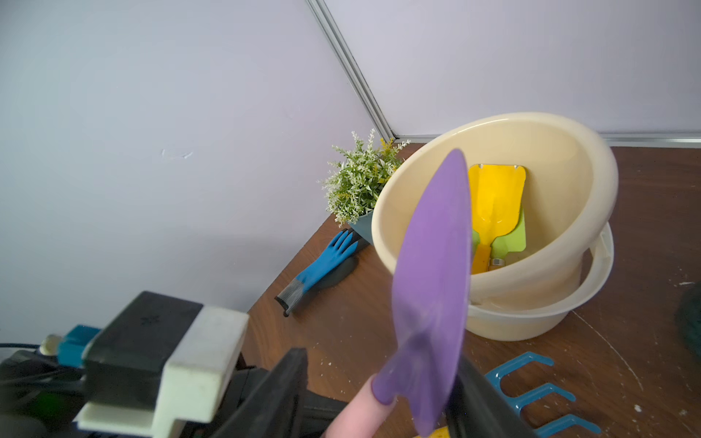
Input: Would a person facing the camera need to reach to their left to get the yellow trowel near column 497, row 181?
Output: yes
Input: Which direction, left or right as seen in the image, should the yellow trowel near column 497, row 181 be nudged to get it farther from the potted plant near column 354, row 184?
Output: right
